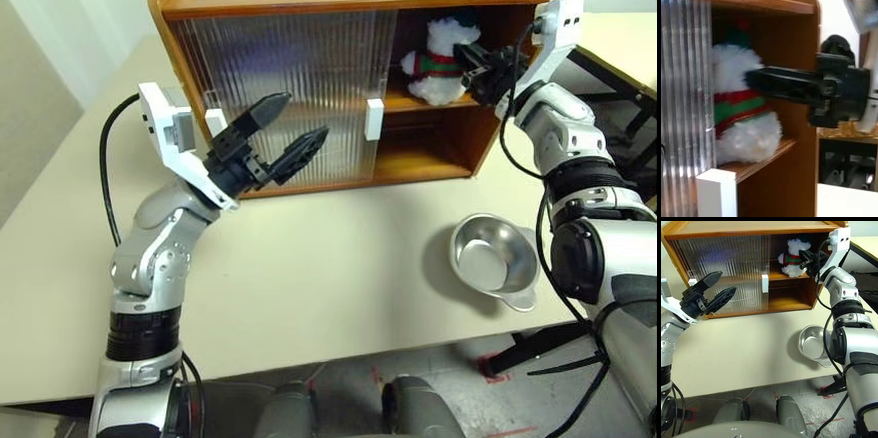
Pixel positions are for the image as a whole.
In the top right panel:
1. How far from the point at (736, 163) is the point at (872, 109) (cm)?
about 14.6 cm
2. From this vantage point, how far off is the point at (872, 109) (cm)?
about 39.2 cm
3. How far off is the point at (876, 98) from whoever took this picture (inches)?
about 15.3 in
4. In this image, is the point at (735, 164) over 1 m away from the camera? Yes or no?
no
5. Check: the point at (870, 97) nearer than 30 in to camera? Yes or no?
yes
